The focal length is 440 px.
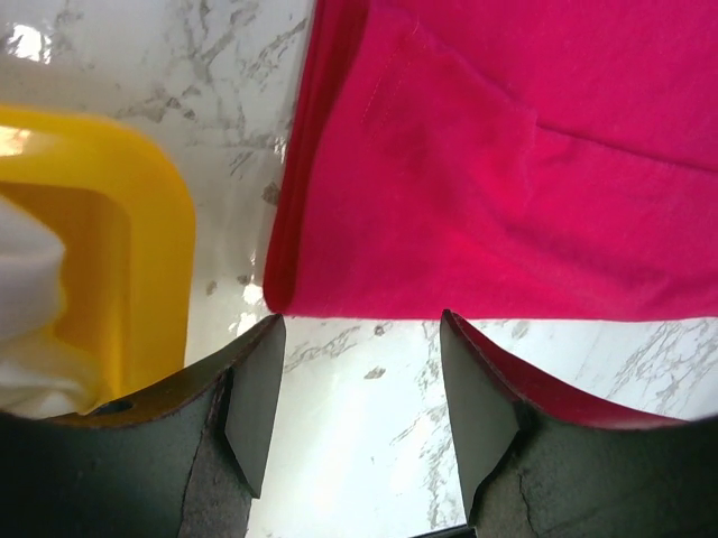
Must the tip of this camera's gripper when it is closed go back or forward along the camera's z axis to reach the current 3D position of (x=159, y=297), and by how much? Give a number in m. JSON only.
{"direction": "back", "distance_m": 0.056}

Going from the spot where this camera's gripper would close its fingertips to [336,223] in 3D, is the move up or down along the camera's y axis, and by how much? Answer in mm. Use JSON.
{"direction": "up", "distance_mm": 37}

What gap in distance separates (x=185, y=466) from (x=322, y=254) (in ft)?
0.367

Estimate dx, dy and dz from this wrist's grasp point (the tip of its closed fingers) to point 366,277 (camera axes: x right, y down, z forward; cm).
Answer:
(0.2, -1.6, 3.4)

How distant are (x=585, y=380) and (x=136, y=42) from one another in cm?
32.4

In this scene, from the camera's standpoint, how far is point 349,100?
0.501 feet

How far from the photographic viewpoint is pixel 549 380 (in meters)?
0.090

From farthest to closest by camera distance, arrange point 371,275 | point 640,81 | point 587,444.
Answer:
1. point 640,81
2. point 371,275
3. point 587,444

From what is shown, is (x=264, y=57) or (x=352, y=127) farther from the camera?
(x=352, y=127)

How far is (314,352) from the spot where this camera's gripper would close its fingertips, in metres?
0.053

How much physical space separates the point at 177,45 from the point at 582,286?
0.229 metres

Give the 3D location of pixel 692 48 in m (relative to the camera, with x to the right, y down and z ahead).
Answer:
(0.160, -0.108, 0.212)

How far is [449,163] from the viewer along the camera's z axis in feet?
0.593

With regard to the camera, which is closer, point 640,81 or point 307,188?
point 307,188

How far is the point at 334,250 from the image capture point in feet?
0.572

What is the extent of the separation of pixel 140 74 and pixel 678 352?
41.7 cm

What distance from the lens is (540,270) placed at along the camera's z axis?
229mm

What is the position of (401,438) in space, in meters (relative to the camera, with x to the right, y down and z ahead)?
(0.020, 0.095, 0.248)

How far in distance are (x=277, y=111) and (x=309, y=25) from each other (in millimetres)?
28

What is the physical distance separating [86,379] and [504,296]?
0.607 feet

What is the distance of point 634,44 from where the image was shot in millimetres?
196

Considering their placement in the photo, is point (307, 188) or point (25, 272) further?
point (307, 188)

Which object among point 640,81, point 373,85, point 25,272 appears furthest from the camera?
point 640,81

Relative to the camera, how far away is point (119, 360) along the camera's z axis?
105mm

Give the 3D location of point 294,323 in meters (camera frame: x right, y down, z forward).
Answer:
(-0.029, 0.022, 0.183)

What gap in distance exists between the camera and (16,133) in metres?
0.070

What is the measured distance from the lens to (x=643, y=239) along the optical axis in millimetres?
260
